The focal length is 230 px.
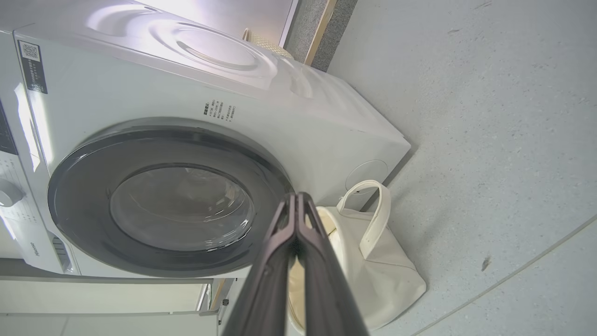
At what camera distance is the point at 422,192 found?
1.702 feet

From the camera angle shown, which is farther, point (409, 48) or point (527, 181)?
point (409, 48)

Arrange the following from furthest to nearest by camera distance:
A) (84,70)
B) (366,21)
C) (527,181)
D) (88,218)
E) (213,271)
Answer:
(366,21), (213,271), (88,218), (527,181), (84,70)

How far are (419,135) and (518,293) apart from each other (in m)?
0.354

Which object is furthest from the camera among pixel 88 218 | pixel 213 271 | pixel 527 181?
pixel 213 271

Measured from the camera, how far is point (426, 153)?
1.717ft

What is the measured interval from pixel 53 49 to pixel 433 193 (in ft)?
2.247

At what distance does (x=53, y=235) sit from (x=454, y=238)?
2.704 ft

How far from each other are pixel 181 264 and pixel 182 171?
29.2 cm

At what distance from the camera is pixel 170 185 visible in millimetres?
492

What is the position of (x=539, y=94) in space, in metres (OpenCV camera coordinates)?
(0.396, -0.119, 0.349)

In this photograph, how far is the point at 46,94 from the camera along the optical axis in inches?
11.92

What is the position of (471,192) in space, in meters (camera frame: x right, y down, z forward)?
(0.331, 0.046, 0.424)

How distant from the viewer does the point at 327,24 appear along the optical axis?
36.14 inches

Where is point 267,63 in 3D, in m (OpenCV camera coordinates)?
(-0.074, -0.260, 0.570)

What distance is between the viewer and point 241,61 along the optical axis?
490mm

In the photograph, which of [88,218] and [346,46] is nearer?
[88,218]

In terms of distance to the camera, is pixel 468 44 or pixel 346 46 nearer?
pixel 468 44

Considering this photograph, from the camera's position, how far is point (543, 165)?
0.333m

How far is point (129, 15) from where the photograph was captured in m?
0.437

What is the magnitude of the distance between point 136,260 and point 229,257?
0.717 ft

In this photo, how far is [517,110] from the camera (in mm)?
376

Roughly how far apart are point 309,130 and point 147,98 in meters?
0.273
